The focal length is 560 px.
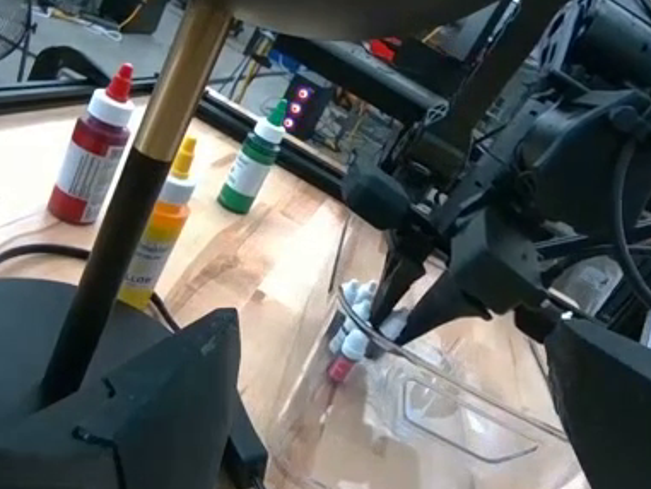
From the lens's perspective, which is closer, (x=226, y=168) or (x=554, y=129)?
(x=554, y=129)

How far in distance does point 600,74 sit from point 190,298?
31.0cm

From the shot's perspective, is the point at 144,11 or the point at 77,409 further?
the point at 144,11

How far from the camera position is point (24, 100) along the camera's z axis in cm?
54.9

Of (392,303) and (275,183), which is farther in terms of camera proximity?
(275,183)

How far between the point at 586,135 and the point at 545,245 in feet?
0.28

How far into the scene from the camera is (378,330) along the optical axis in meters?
0.41

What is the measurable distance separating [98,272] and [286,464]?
0.527 ft

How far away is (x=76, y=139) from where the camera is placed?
1.314ft

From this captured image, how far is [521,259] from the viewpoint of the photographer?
33.2 centimetres

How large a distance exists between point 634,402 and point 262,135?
0.52 meters

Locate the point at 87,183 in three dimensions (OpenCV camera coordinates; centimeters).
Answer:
(-17.5, -4.5, 41.4)

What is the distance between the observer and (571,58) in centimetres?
31.9

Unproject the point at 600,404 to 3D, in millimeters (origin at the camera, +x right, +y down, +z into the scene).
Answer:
(45, 26, 88)

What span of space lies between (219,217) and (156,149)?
36.8 cm

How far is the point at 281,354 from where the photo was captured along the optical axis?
0.41 meters

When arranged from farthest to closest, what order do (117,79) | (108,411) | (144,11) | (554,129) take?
(144,11) > (117,79) > (554,129) > (108,411)

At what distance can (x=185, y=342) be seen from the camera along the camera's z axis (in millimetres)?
87

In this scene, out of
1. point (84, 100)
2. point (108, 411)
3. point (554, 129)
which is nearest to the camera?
point (108, 411)

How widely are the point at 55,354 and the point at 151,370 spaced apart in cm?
17.9

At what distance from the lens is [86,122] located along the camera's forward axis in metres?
0.39

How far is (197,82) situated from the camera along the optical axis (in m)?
0.18

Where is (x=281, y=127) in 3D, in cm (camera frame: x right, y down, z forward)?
(-4.6, -12.2, 57.8)
